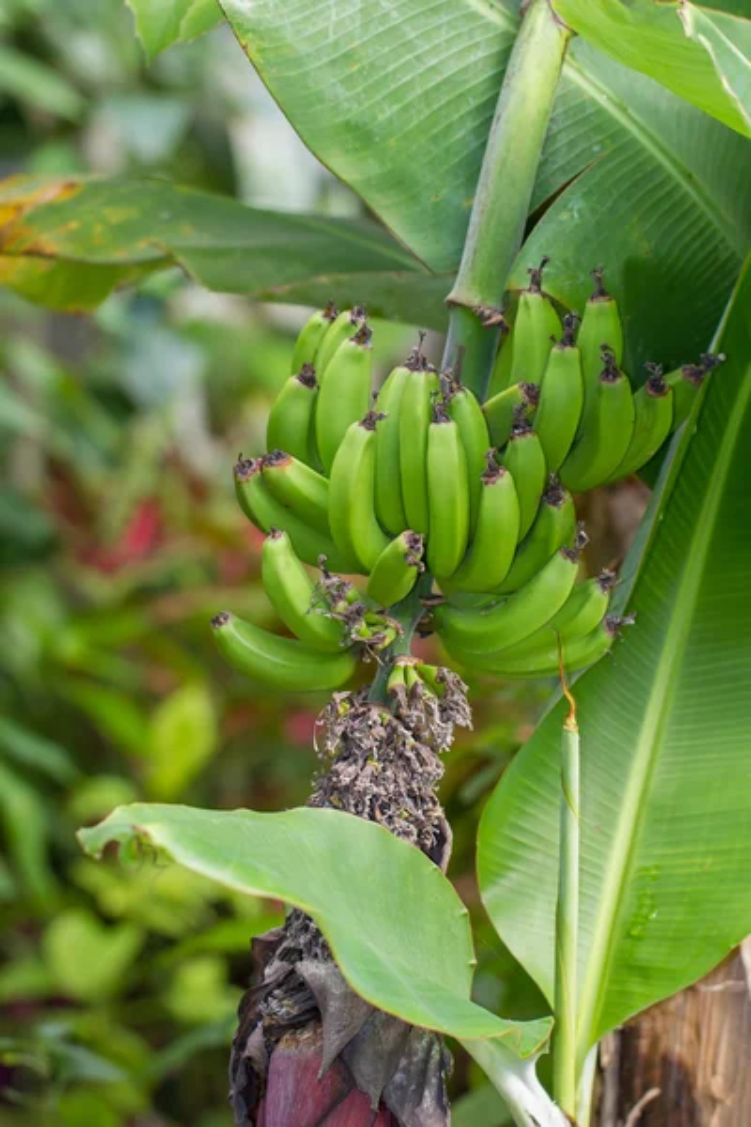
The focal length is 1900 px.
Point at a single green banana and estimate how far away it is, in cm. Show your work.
Location: (391, 446)
Opposite edges: (387, 530), (421, 339)
Size in the image = sqrt((421 - 387)**2 + (530 - 339)**2) = 194 px
True size ~ 13.9 cm
Depth = focal length * true size / size in the image = 1900 * 13.9 / 194 = 136.1 cm
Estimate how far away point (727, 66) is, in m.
1.275
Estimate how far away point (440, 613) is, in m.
1.399
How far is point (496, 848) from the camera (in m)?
1.490
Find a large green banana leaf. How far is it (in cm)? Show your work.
Location: (342, 898)
Opposite edges: (121, 808), (549, 1022)
Size in the image = sqrt((549 - 121)**2 + (1022 - 808)**2) = 479 px
True size ~ 30.2 cm
Depth = focal length * true size / size in the image = 1900 * 30.2 / 479 = 119.8 cm
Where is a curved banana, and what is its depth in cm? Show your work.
Location: (417, 442)
Opposite edges: (415, 530), (419, 355)
Size in the image = sqrt((419 - 415)**2 + (530 - 355)**2) = 175 px
True size ~ 12.3 cm
Depth = focal length * true size / size in the image = 1900 * 12.3 / 175 = 133.5 cm
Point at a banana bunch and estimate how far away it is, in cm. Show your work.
Location: (444, 496)
Opposite edges: (218, 635), (706, 354)
Size in the image = sqrt((706 - 218)**2 + (635 - 354)**2) = 563 px
True size ~ 40.5 cm
Depth = focal length * true size / size in the image = 1900 * 40.5 / 563 = 136.7 cm
